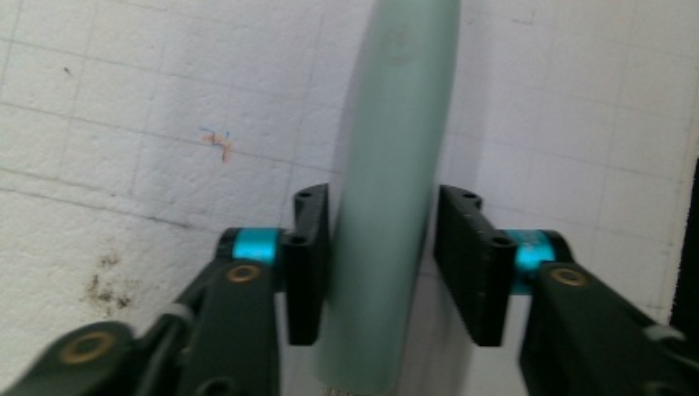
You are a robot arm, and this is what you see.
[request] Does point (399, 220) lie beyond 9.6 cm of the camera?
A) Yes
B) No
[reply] B
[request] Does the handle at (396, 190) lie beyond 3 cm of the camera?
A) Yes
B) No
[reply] A
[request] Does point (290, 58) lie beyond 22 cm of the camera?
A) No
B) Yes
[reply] A
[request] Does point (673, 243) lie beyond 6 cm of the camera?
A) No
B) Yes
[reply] B
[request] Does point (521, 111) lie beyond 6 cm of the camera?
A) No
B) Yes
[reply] B
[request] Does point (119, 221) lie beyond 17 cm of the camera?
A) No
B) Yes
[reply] A
